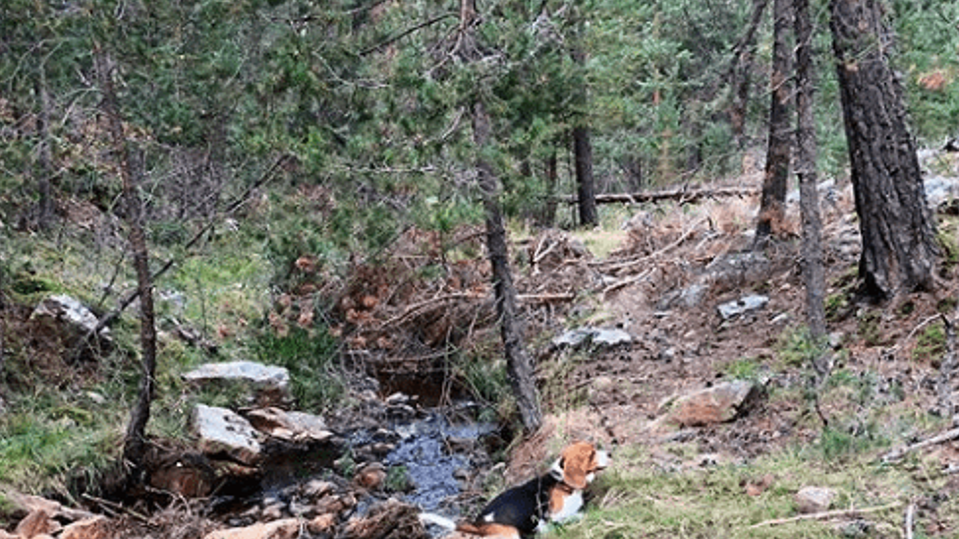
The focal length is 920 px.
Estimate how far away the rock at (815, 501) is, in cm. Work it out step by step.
Edges: (794, 499), (836, 499)
Actual span ≈ 24.0 cm
Span in the image = 836 - 794 = 42 px
Depth = focal length × actual span / span in the image = 920 × 24.0 / 42 = 525.7 cm
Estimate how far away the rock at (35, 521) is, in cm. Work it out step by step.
Edges: (15, 530), (56, 523)
Actual span ≈ 29.3 cm
Span in the image = √((56 - 15)² + (530 - 523)²) = 42 px
Depth = focal length × actual span / span in the image = 920 × 29.3 / 42 = 641.8 cm
